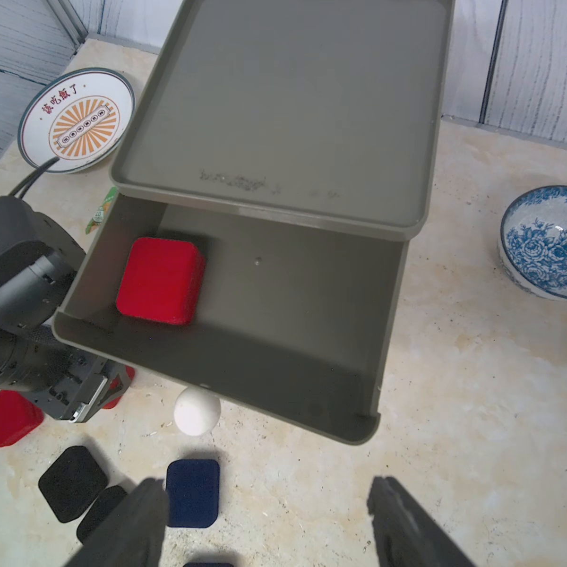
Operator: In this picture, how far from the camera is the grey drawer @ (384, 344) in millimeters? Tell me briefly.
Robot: It's roughly 160 mm from the lens.
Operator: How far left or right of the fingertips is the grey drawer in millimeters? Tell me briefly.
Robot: 57 mm right.
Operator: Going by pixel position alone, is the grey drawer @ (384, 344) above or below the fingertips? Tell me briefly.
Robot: In the image, the grey drawer @ (384, 344) is above the fingertips.
